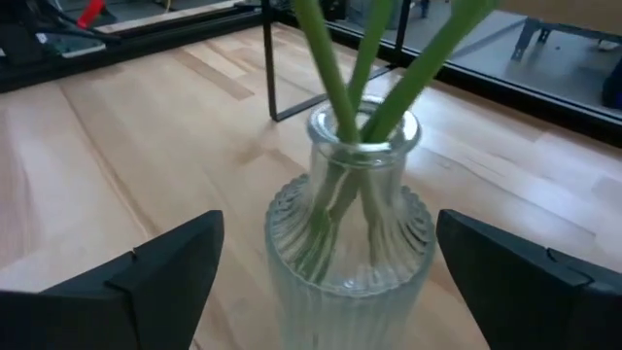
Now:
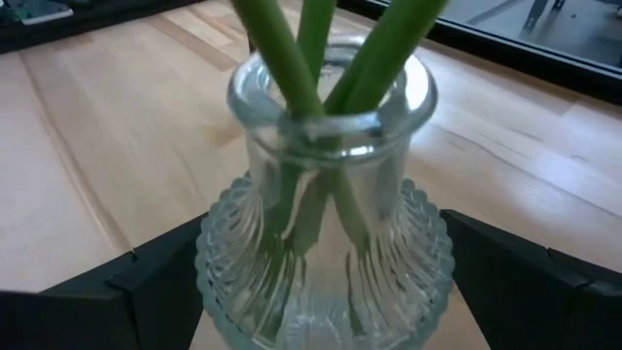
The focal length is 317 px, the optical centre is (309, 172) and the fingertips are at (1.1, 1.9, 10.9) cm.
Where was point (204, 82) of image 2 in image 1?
[224, 110]
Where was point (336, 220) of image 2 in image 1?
[360, 203]
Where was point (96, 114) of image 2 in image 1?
[132, 138]
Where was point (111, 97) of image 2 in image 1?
[143, 124]
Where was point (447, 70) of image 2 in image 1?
[434, 101]
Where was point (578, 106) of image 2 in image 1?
[549, 134]
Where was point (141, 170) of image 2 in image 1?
[175, 185]
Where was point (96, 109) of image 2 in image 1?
[131, 133]
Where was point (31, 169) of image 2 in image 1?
[80, 184]
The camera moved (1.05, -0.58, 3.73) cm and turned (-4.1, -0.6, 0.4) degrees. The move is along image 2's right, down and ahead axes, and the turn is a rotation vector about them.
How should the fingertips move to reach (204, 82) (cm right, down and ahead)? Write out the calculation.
Same point in image 1: (224, 110)
Lens distortion: small
Without the rotation = (224, 110) rotated by (4.1, 0.6, -0.4) degrees = (226, 87)
Shift in x = 226 − 204 = 22 px
Pixels from centre = 226 − 309 = -83 px
Depth = (focal length × move right − pixels from centre × move ahead) / shift = (317 × 1.05 − (-83) × 3.73) / 22 = (332.85 − (-309.59)) / 22 = 642.44 / 22 = 29.2 cm
Right of the camera = (x − centre x) × depth / focal length = (204 − 309) × 29.2 / 317 = -9.7 cm
Down from the camera = (y − centre y) × depth / focal length = (82 − 172) × 29.2 / 317 = -8.3 cm
Offset = (right, down, depth) − fingertips = (-9.7, -8.3, 29.2) − (1.1, 1.9, 10.9) = (-10.8, -10.2, 18.3) cm
Between the fingers? no
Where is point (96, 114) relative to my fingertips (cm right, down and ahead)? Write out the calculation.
Same point in image 1: (132, 138)
Lens distortion: small
Without the rotation = (132, 138) rotated by (4.1, 0.6, -0.4) degrees = (134, 116)
Shift in x = 134 − 96 = 38 px
Pixels from centre = 134 − 309 = -175 px
Depth = (focal length × move right − pixels from centre × move ahead) / shift = (317 × 1.05 − (-175) × 3.73) / 38 = (332.85 − (-652.75)) / 38 = 985.6 / 38 = 25.9 cm
Right of the camera ≈ -17.7 cm
Down from the camera ≈ -4.8 cm
Offset = (right, down, depth) − fingertips = (-17.7, -4.8, 25.9) − (1.1, 1.9, 10.9) = (-18.8, -6.7, 15.0) cm
Between the fingers? no
